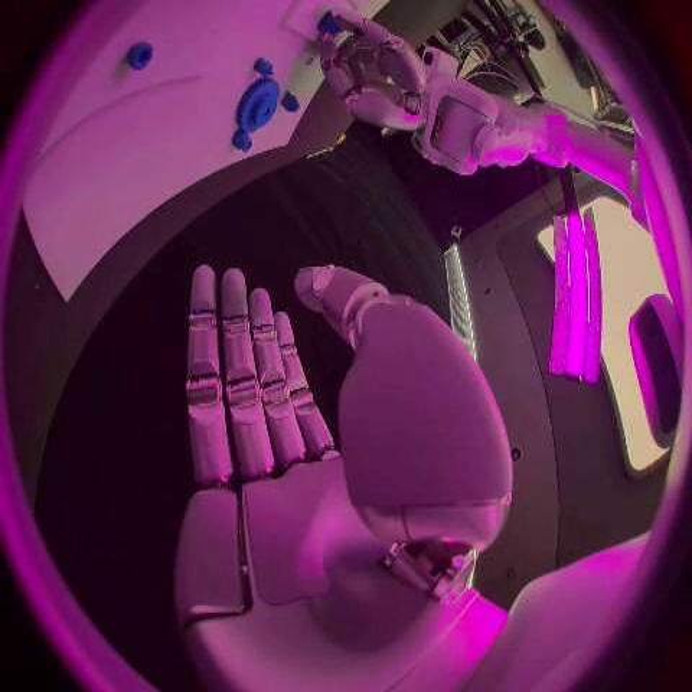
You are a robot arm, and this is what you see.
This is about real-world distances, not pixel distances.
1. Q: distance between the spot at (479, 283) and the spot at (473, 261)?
1.1 ft.
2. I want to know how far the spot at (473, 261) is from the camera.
6.4 ft.
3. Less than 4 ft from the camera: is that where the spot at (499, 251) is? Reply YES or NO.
NO.
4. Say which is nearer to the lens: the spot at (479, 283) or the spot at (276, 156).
The spot at (276, 156).
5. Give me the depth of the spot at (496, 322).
4.8 ft.
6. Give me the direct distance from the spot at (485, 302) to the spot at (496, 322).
0.8 ft.
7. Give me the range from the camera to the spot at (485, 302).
5.4 ft.
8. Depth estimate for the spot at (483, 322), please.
5.2 ft.
